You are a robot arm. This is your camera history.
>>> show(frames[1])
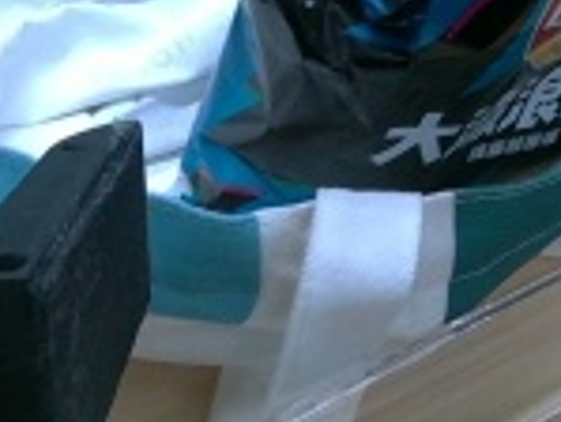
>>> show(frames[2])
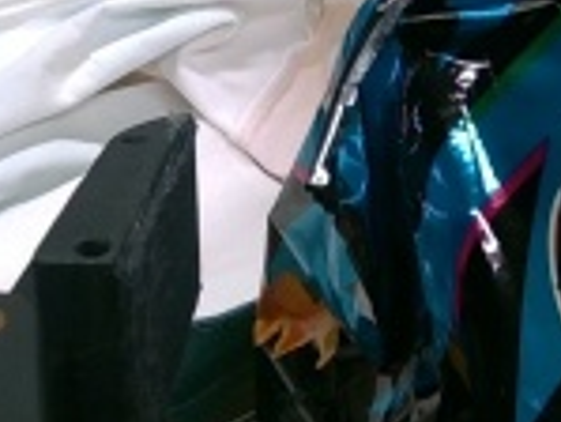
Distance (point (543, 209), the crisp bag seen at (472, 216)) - 1.1 centimetres.
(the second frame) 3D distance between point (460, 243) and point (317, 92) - 26.0 centimetres.
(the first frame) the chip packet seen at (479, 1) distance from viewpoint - 17.5 centimetres.
